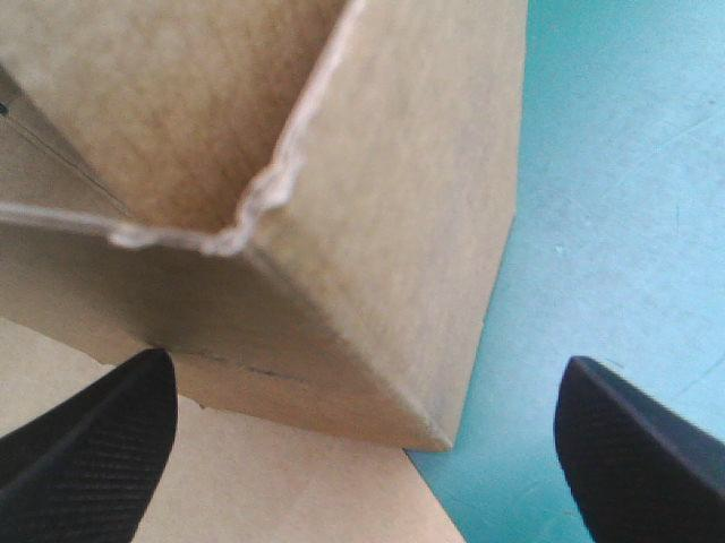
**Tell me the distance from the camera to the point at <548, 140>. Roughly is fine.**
approximately 25 centimeters

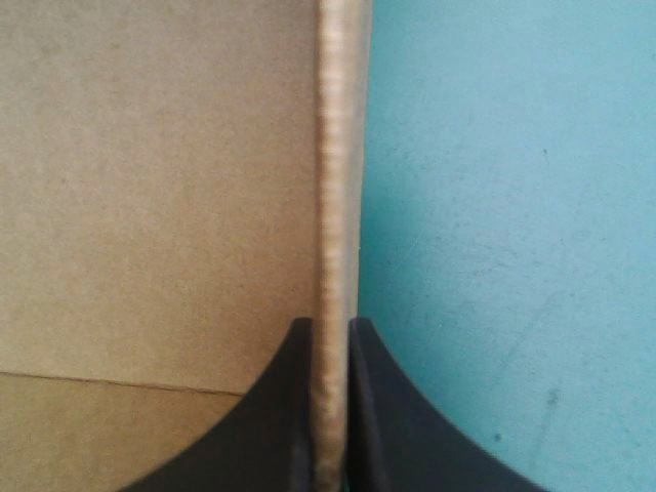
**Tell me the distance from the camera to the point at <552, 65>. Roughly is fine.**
approximately 32 centimeters

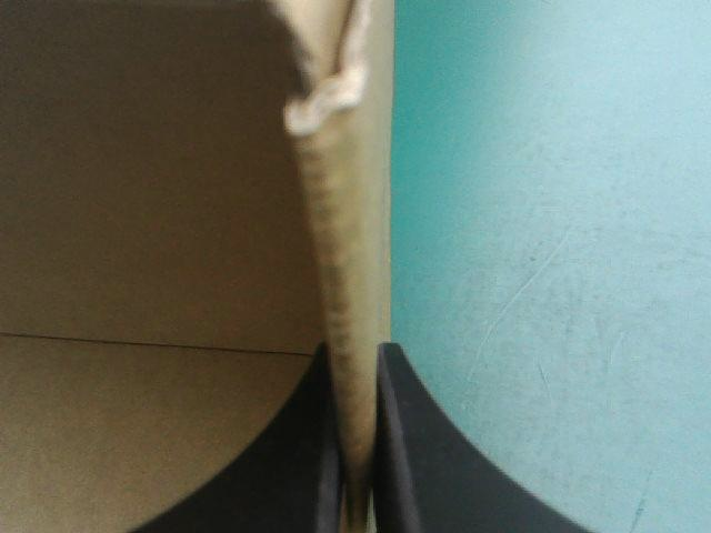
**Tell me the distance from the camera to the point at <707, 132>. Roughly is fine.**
approximately 26 centimeters

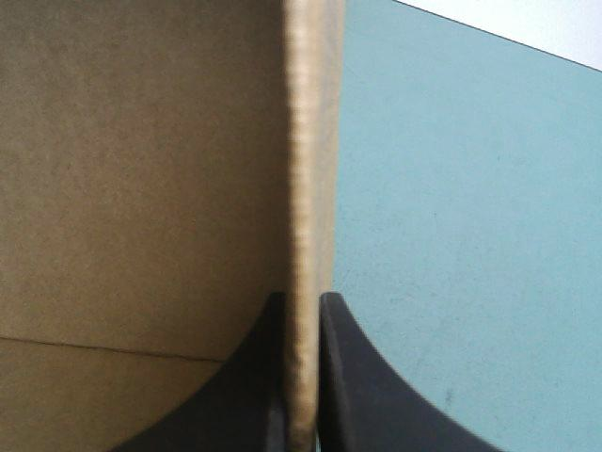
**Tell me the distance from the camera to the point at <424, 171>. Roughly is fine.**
approximately 42 centimeters

